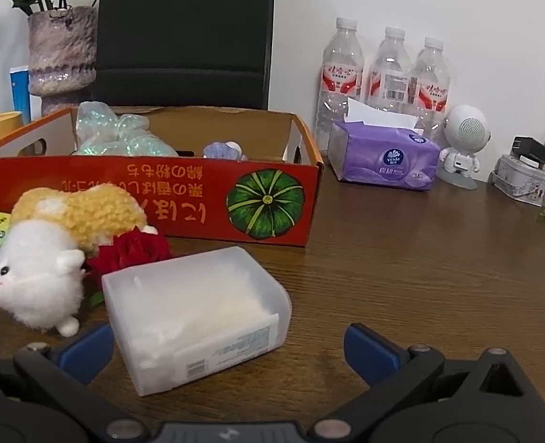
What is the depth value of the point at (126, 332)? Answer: 143 mm
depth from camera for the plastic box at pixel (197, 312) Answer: 159 mm
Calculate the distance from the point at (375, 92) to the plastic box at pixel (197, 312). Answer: 471 mm
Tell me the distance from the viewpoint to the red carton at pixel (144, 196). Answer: 268 mm
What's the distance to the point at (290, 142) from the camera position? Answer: 461 mm
